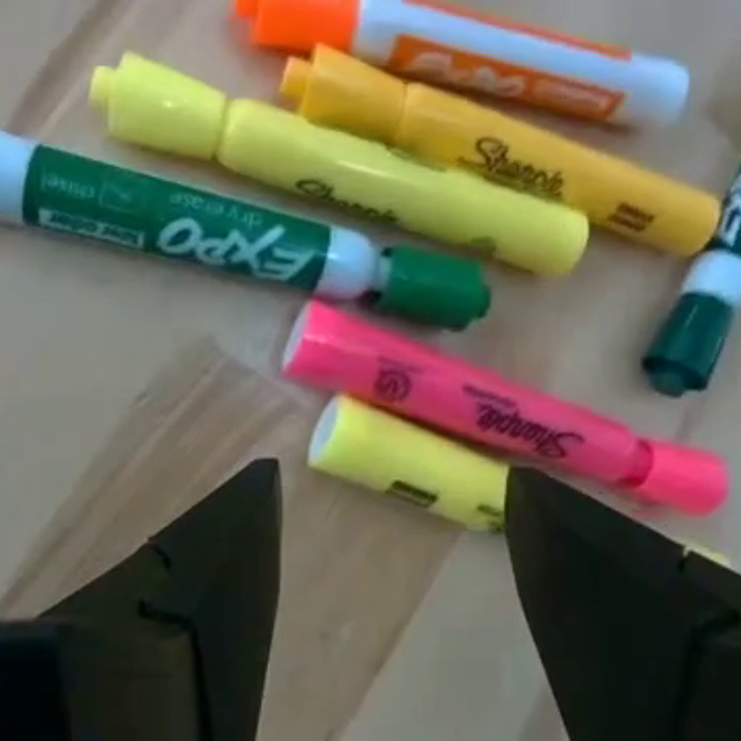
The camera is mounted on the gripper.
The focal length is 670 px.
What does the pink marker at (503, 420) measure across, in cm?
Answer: 1.7
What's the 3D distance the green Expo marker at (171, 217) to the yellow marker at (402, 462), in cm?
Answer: 7.5
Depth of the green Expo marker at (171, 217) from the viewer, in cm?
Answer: 14.3
